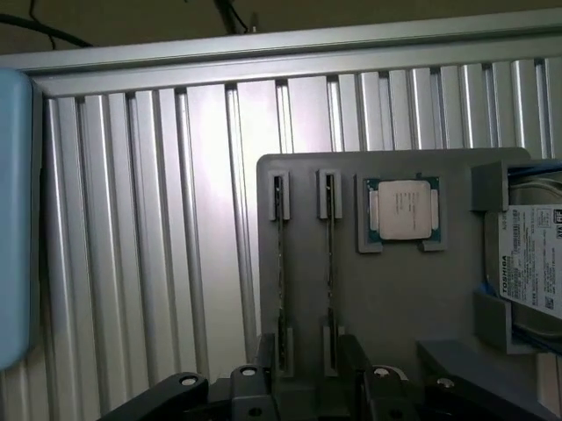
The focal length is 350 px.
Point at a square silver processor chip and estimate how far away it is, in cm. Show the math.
Pixel: (402, 203)
Endpoints: (400, 181), (404, 239)
Size in pixels = sqrt((404 - 400)^2 + (239 - 181)^2) = 58 px
True size: about 4.2 cm
Depth = focal length * true size / size in pixels = 350 * 4.2 / 58 = 25.3 cm
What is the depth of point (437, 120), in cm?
27.1
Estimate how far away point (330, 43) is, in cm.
26.7
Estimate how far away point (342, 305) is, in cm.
25.9
